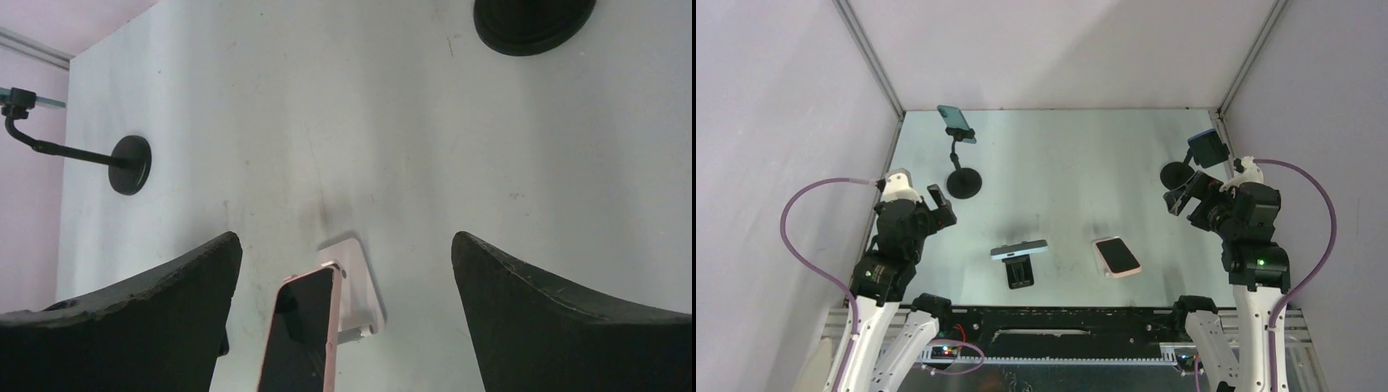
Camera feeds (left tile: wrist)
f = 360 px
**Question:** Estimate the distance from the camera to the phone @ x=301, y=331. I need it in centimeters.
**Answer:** I'd say 31.4 cm.

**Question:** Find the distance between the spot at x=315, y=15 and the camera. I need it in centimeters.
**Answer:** Estimated at 50.1 cm.

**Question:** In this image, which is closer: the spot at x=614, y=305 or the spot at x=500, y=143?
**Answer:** The nearer one is the spot at x=614, y=305.

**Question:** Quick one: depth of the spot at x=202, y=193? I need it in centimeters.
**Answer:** About 56.7 cm.

